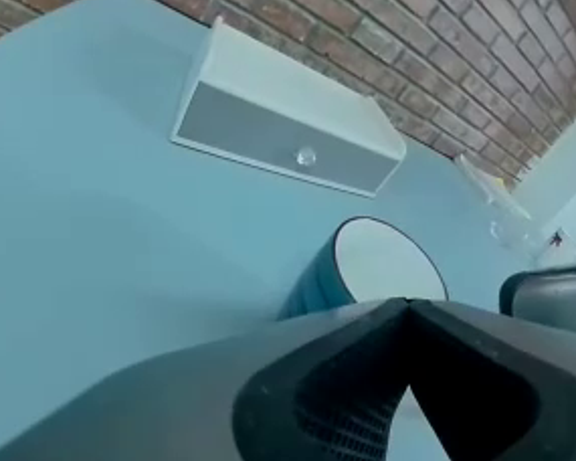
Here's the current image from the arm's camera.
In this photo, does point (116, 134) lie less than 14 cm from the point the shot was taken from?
no
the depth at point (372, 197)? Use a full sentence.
The estimated depth of point (372, 197) from the camera is 38 cm.
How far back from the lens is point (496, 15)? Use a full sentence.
The depth of point (496, 15) is 45 cm.
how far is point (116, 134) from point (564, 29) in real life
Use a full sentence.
The 3D distance between point (564, 29) and point (116, 134) comes to 96 cm.
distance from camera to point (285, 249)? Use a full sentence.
Point (285, 249) is at a depth of 27 cm.
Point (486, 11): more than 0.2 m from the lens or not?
yes
